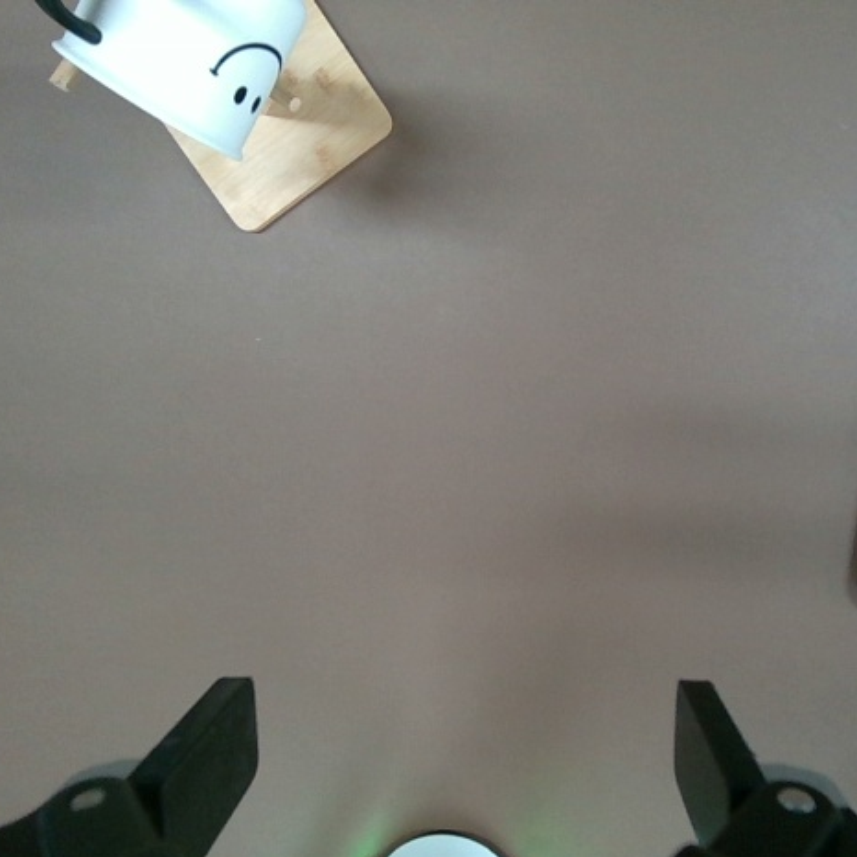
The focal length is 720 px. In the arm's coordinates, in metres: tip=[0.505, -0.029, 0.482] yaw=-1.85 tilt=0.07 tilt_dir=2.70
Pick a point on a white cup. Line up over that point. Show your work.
White cup: pixel (197, 63)
Where the gripper would land: (506, 431)
Gap right in the image ≈ -0.135 m
Gap up in the image ≈ 0.215 m
Image right, in the arm's axes = (cos(yaw), sin(yaw)) = (cos(-1.85), sin(-1.85)) = (-0.276, -0.961)
Image up, in the arm's axes = (-sin(yaw), cos(yaw)) = (0.961, -0.276)
Move = gap right * image right + gap up * image up = -0.135 * (-0.276, -0.961) + 0.215 * (0.961, -0.276) = (0.244, 0.070) m
Target = tip + move = (0.505, -0.029) + (0.244, 0.070) = (0.749, 0.041) m
Distance to move = sqrt(0.244^2 + 0.070^2) = 0.254 m
Lined up before the move (within 0.02 m)? 0.254 >= 0.02, so no
